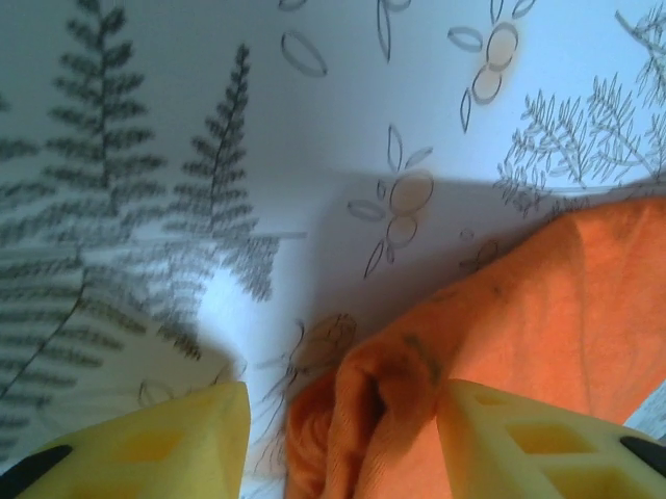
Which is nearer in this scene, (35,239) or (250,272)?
(35,239)

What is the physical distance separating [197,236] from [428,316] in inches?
2.32

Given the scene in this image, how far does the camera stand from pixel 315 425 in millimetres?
106

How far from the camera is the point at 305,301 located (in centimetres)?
9.5

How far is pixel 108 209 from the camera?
2.51 inches

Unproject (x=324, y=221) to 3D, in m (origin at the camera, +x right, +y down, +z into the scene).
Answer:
(-0.003, -0.006, 0.087)

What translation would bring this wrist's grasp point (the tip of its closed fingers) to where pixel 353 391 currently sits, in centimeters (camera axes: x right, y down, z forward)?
(0.2, -0.2, 0.0)

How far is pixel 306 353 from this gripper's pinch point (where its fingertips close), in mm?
16

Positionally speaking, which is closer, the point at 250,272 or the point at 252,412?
the point at 250,272

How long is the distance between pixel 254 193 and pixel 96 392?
5.0 cm

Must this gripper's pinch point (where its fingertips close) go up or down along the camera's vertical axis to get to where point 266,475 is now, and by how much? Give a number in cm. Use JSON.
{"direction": "down", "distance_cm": 3.4}

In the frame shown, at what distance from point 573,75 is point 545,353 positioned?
8.7cm

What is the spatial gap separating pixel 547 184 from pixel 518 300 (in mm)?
39

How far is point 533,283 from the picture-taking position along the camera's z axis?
115 millimetres

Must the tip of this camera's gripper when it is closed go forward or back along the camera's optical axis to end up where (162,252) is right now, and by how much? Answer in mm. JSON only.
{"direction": "back", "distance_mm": 22}

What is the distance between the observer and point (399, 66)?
0.256ft

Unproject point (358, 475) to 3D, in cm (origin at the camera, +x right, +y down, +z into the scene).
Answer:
(0.5, 5.4, 9.6)

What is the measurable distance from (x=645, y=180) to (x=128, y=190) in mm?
181

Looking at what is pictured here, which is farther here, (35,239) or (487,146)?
(487,146)

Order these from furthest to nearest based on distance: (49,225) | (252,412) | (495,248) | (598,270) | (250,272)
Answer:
(598,270) → (495,248) → (252,412) → (250,272) → (49,225)

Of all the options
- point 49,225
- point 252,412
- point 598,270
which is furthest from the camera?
point 598,270

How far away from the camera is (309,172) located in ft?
0.259

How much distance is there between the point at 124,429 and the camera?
0.070m

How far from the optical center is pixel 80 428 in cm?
8.0

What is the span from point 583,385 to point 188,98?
189 millimetres

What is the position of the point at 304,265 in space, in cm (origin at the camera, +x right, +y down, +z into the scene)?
(-0.7, 0.3, 9.0)

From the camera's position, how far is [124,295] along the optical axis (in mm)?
72
